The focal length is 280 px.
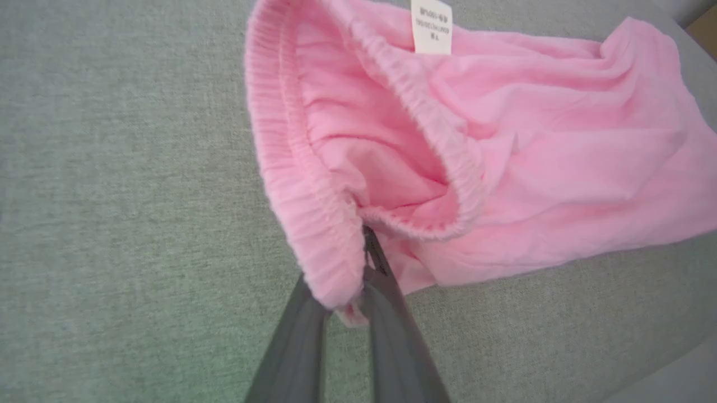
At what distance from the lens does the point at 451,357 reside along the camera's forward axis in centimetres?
12.4

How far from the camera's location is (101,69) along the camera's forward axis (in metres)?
0.122

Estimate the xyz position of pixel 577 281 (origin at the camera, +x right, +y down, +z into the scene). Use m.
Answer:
(0.121, 0.048, 0.148)

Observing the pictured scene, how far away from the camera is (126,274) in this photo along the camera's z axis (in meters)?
0.101

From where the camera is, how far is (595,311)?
14.7 cm

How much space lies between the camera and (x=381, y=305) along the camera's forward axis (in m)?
0.066

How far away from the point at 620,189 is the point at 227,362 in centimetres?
19.4

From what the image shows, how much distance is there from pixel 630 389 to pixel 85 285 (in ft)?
0.871

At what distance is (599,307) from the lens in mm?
148

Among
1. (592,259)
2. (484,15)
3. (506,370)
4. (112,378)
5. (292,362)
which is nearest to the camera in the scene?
(292,362)

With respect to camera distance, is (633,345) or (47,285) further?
(633,345)

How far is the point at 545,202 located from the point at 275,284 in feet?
0.406

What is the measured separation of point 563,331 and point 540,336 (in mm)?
15

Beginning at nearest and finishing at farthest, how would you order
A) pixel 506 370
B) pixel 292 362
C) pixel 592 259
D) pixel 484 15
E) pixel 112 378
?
pixel 292 362 < pixel 112 378 < pixel 506 370 < pixel 592 259 < pixel 484 15

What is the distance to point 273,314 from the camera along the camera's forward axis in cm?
11.0

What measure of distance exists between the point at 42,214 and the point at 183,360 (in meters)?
0.076

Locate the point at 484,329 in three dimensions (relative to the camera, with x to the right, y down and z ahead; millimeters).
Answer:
(61, 64, 131)

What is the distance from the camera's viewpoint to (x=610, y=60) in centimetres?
18.4

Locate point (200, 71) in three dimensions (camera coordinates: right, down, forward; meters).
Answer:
(-0.074, -0.058, 0.131)

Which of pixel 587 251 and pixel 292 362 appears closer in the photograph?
pixel 292 362

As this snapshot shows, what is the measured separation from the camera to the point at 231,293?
0.108 meters

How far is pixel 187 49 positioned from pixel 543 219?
19.1 centimetres

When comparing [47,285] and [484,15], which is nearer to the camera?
[47,285]
